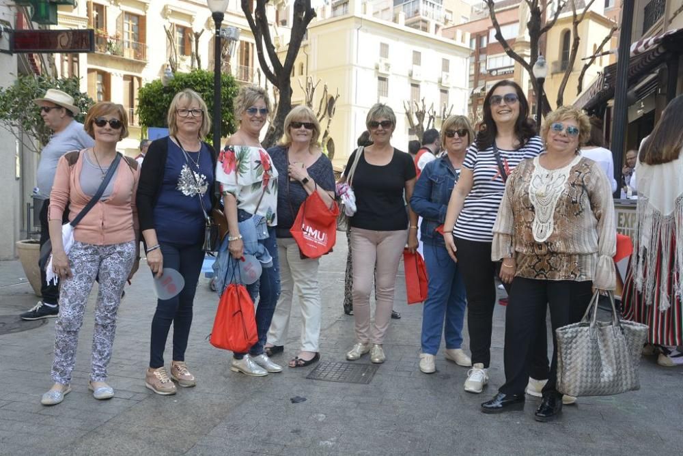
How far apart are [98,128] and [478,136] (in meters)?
2.48

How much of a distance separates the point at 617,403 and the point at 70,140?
5058 millimetres

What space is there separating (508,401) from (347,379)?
1.17 meters

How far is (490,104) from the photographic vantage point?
4.13 metres

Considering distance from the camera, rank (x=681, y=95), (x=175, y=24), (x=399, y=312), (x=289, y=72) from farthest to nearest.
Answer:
(x=175, y=24) > (x=289, y=72) > (x=399, y=312) > (x=681, y=95)

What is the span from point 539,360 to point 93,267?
115 inches

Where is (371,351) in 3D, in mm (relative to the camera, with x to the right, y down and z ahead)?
(237, 990, 4977)

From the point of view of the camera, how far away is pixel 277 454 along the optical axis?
3.21 meters

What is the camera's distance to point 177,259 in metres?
4.10

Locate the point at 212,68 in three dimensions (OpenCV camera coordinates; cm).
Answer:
(-794, -978, 3822)

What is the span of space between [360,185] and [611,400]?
7.59 ft

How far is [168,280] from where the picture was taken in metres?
4.01

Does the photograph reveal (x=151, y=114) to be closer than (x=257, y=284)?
No

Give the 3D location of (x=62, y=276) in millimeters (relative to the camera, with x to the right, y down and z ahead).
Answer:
(-1725, 302, 3854)

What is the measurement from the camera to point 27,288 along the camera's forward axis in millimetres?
7566

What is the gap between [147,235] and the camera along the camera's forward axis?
391 centimetres

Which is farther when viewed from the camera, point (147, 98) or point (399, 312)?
point (147, 98)

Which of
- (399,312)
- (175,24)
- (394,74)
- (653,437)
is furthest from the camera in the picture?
(394,74)

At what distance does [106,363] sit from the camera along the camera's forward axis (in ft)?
13.3

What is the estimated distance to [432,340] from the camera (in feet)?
15.3

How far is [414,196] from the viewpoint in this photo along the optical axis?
4.82 meters

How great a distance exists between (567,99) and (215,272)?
42.1 meters

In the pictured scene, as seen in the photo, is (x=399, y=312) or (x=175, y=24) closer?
(x=399, y=312)
